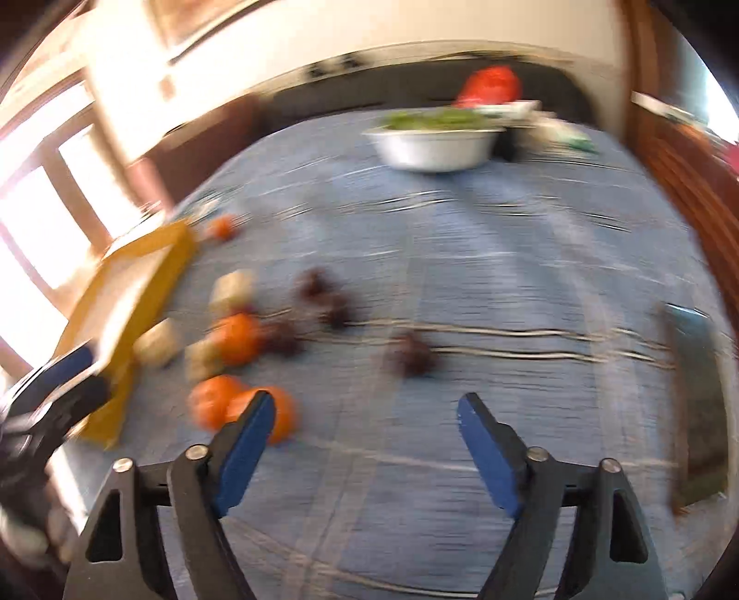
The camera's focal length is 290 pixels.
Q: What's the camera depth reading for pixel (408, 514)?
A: 11.6 centimetres
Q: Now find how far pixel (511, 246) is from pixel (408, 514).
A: 20.6 centimetres
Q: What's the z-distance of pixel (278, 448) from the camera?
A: 15.5 centimetres
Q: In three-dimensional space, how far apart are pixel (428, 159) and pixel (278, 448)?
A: 30.5 centimetres
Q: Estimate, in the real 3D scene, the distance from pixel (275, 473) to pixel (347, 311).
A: 11.5 centimetres
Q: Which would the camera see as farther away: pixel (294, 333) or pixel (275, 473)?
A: pixel (294, 333)
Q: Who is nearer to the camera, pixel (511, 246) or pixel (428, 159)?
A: pixel (511, 246)
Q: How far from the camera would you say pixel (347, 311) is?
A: 19.1 centimetres
